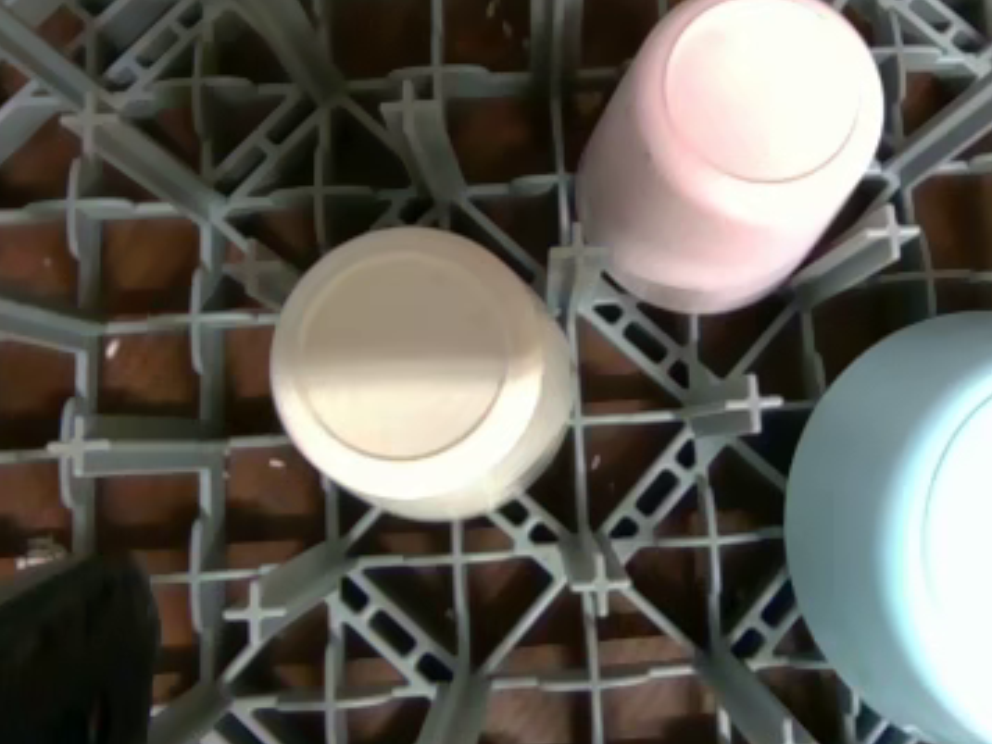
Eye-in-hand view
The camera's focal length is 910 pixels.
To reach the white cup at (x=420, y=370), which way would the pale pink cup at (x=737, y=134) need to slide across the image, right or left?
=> left
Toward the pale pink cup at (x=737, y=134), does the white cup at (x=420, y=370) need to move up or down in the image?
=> up
